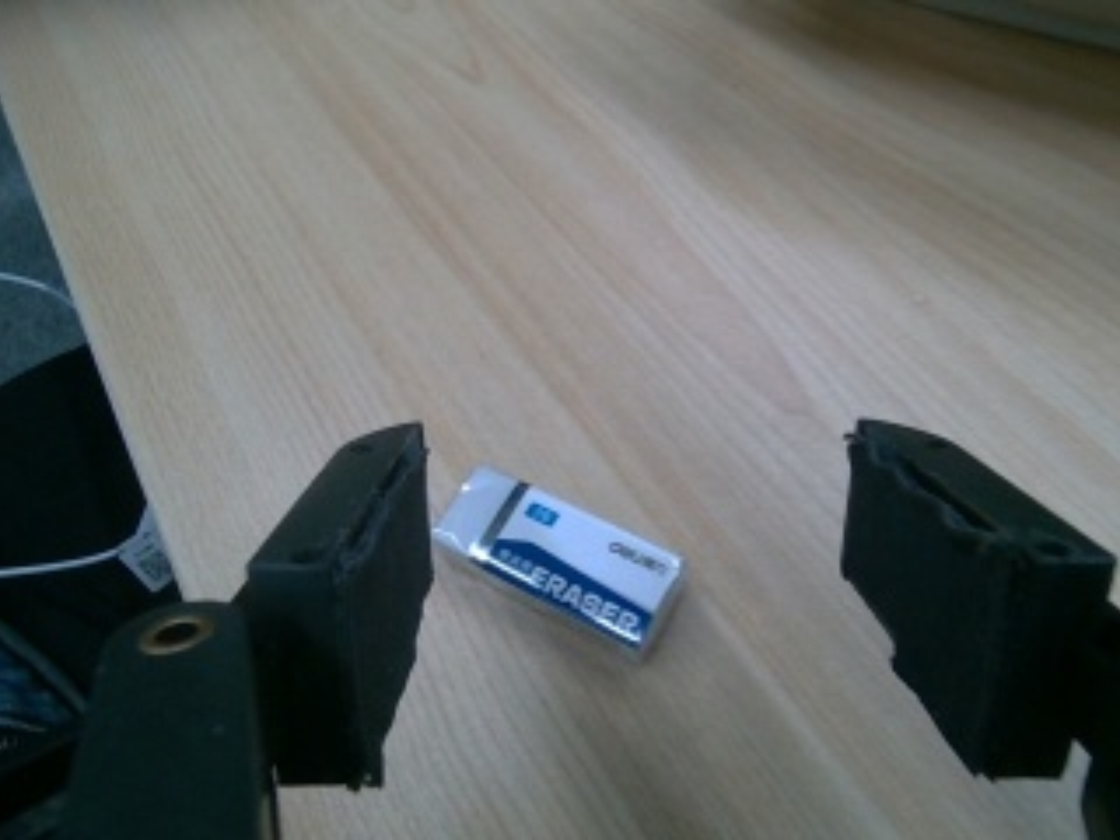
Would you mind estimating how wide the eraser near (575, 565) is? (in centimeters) 1.7 centimeters.
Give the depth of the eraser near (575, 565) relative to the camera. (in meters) 0.128 meters.
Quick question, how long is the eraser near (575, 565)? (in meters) 0.042 meters.
